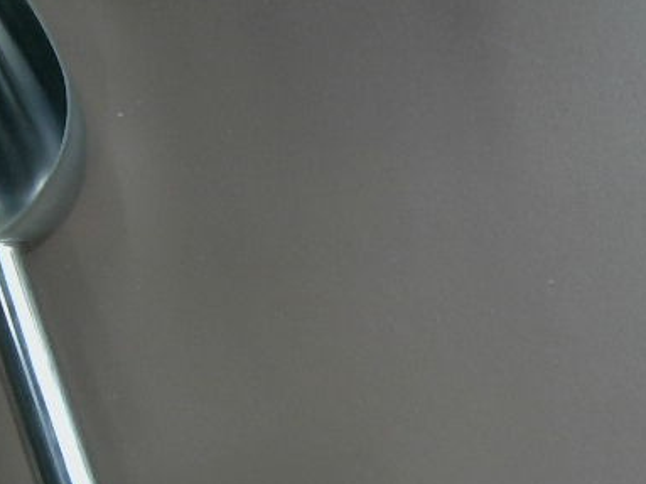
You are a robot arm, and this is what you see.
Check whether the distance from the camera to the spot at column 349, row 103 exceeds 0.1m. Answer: Yes.
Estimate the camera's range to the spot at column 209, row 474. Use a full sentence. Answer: The spot at column 209, row 474 is at a depth of 0.296m.
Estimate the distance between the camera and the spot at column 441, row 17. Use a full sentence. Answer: The range from the camera to the spot at column 441, row 17 is 0.295m.
